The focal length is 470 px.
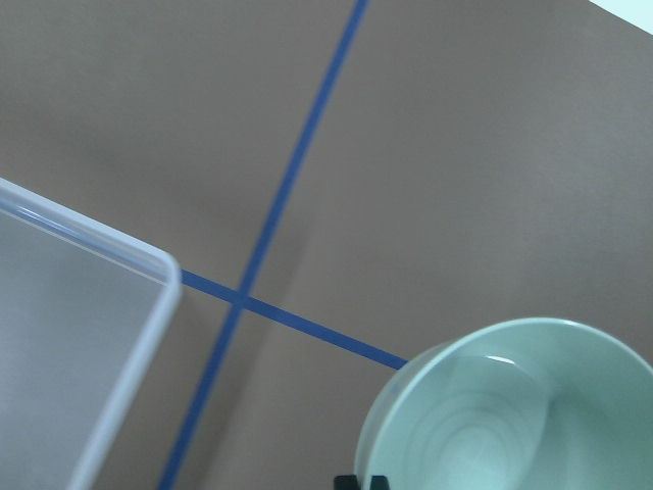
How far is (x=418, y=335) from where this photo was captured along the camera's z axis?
38.8 centimetres

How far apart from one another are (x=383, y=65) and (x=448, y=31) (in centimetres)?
7.5

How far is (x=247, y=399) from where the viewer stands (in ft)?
1.172

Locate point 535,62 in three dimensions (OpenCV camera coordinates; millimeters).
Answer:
(196, -174, 446)

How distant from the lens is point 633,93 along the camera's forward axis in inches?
18.13

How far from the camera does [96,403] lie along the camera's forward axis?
339mm

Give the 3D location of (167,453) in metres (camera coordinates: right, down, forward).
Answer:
(-0.115, 0.149, 0.342)

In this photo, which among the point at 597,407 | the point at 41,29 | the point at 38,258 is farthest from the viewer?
the point at 41,29

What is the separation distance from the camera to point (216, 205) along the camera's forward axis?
0.374 m

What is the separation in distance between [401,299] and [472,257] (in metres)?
0.074

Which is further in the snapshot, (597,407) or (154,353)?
(154,353)

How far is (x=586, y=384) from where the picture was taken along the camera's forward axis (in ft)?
0.688

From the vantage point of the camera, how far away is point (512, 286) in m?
0.408

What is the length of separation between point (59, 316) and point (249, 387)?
14.6 centimetres

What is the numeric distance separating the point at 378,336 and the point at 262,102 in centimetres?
21.4

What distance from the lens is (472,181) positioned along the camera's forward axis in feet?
1.366

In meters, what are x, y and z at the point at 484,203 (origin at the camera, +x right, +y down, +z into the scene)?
(0.137, -0.039, 0.415)

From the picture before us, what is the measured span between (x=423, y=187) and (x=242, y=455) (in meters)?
0.258

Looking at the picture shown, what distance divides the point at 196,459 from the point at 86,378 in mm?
99

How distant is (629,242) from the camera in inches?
17.12

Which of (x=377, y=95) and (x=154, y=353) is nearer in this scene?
(x=154, y=353)

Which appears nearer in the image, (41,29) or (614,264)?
(41,29)

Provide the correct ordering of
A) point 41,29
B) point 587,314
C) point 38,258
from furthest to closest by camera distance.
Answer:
1. point 587,314
2. point 41,29
3. point 38,258
